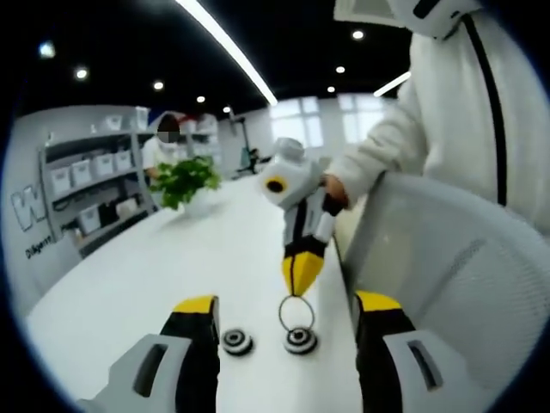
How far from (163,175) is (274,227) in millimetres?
618

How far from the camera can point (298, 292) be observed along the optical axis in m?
0.180

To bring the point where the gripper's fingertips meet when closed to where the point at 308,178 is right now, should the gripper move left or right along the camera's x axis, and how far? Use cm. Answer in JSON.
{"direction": "right", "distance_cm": 2.9}

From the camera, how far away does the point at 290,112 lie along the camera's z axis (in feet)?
15.475

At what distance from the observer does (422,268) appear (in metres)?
0.161

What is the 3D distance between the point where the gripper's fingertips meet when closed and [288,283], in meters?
0.083

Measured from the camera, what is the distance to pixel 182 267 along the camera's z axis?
1.354 feet

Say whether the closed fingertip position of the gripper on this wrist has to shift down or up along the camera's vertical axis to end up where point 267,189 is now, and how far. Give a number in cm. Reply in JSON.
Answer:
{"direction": "up", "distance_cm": 8.8}

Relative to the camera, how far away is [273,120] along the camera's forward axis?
190.61 inches

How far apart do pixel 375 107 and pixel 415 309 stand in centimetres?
578.2

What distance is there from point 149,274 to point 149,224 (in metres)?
0.636

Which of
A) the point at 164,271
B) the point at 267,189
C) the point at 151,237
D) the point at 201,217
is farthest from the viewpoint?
the point at 201,217

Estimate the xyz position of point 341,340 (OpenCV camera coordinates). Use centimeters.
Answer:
(7.7, 16.6, 18.5)

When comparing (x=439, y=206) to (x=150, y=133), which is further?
(x=150, y=133)

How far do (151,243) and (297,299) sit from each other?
0.649 m

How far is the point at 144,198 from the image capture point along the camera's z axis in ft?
6.169

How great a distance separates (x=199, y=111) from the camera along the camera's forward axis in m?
3.945

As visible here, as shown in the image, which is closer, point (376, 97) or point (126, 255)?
point (126, 255)

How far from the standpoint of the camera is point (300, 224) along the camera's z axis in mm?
242

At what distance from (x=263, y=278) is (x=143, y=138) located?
115.42 inches

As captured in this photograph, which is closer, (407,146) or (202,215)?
(407,146)

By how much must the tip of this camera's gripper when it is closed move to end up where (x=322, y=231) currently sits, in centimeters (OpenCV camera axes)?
(4.2, -3.7, 8.3)

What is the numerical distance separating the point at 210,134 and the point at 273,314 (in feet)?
15.383

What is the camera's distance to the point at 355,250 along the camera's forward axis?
0.315 metres

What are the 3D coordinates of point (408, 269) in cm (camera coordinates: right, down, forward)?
(16.0, 7.3, 18.3)

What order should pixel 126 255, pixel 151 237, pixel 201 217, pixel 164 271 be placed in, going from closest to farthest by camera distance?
pixel 164 271 < pixel 126 255 < pixel 151 237 < pixel 201 217

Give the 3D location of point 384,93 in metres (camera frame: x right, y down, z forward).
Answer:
(3.090, -3.559, 4.009)
